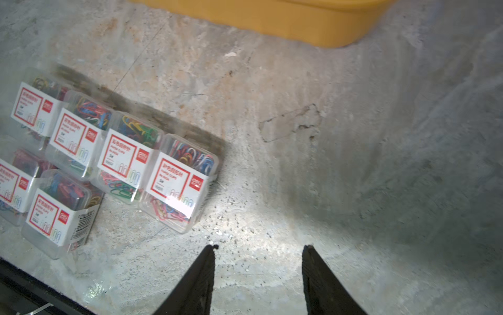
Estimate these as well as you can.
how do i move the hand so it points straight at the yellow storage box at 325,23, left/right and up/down right 4.6 centimeters, up 10.9 centimeters
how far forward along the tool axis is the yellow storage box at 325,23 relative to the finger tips about 8.1 centimeters
